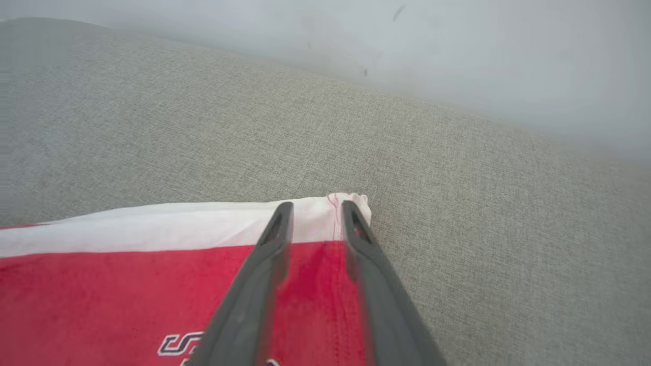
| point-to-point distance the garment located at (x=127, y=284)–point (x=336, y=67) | 37 cm |
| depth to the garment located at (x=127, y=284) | 13 cm |
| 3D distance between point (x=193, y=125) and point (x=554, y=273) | 26 cm |
